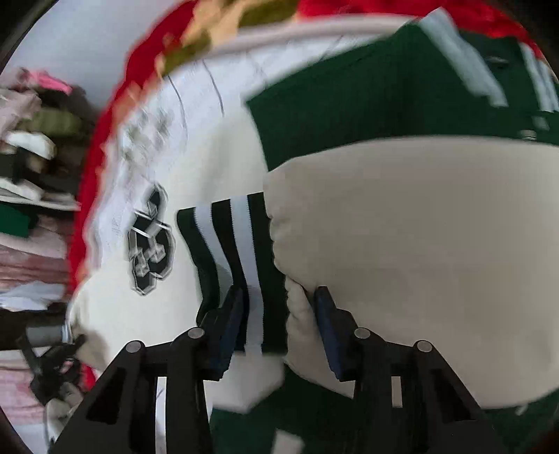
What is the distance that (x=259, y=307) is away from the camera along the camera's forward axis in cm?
11.7

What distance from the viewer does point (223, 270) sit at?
0.404 feet

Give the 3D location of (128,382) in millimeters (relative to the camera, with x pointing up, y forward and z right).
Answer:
(-44, 42, -45)

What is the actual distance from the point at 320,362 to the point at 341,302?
1.39 inches

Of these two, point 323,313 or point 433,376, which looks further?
point 323,313

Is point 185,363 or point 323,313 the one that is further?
point 323,313

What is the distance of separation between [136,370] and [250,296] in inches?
3.00

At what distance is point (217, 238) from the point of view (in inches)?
4.80

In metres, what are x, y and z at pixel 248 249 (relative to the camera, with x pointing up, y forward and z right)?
(-0.006, 0.117, -0.016)

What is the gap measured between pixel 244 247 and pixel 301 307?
4.5 cm

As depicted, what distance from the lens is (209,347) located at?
6.5 centimetres

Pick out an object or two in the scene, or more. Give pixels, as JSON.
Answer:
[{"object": "green body panel", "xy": [367, 104]}]

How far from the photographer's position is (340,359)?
60mm

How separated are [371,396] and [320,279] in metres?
0.07

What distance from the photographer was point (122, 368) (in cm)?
4.7

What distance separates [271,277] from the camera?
114mm

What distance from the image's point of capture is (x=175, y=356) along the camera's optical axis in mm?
56

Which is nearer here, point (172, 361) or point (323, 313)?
point (172, 361)
